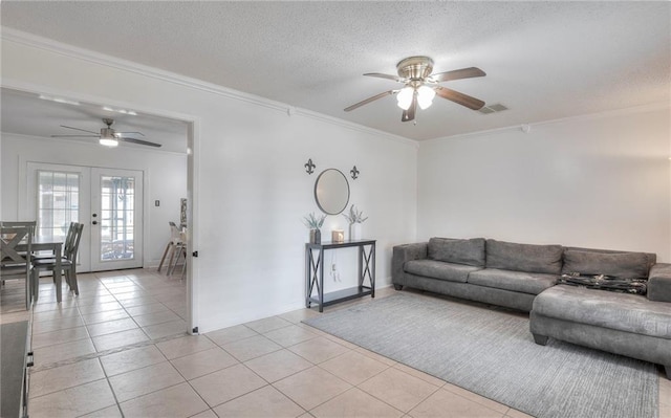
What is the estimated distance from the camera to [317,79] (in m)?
3.20

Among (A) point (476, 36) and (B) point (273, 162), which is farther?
(B) point (273, 162)

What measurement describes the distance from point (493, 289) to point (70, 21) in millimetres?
4763

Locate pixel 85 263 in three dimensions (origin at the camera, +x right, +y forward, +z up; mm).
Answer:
(-4649, 6262, -1014)

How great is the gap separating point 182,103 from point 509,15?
2.81 meters

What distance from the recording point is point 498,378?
2531mm

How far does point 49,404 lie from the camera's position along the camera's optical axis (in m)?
2.13

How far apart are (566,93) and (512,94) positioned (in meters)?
0.54

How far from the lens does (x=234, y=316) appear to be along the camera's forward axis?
3631mm

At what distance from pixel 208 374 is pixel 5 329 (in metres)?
1.53

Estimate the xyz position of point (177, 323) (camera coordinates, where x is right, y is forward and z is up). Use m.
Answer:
(-1.71, 3.66, -1.24)

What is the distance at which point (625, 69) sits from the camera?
290 centimetres

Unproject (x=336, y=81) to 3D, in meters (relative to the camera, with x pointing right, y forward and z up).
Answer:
(0.01, 3.24, 1.23)

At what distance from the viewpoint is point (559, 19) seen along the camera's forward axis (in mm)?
2164

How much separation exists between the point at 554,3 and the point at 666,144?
121 inches

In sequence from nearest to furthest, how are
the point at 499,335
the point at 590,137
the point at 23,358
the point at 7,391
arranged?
the point at 7,391
the point at 23,358
the point at 499,335
the point at 590,137

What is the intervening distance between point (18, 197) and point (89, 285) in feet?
6.64

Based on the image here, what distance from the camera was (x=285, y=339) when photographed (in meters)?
3.26

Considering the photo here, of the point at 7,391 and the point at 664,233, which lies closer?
the point at 7,391

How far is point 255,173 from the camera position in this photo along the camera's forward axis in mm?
3807

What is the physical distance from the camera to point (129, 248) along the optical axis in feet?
22.3

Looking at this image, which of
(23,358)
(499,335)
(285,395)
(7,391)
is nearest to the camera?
(7,391)

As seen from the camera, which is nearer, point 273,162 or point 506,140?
point 273,162
